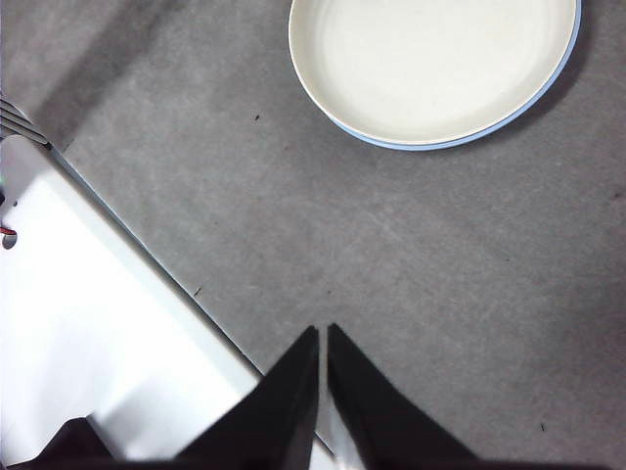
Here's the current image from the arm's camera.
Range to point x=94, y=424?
36.6 cm.

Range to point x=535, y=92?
28.8 cm.

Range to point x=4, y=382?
40.4 cm.

